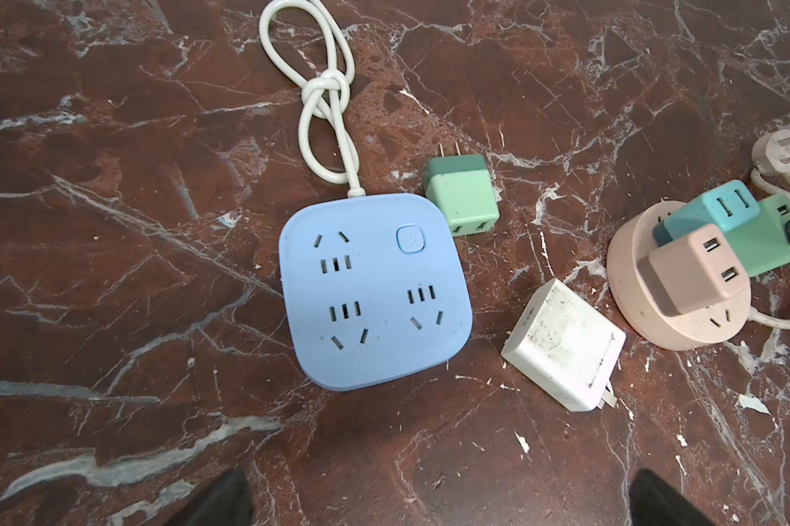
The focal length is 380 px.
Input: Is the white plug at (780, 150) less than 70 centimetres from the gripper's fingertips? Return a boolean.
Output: true
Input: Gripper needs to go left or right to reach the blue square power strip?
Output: My answer: left.
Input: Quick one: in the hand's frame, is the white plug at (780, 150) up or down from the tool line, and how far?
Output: The gripper's vertical error to the white plug at (780, 150), expressed in its own frame, is 3.0 centimetres up.
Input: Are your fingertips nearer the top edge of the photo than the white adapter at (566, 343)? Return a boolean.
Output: False.
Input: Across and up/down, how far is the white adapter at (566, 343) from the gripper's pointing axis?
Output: Move 7.4 centimetres to the right and 4.6 centimetres down.
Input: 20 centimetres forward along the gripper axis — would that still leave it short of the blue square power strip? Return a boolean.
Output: false
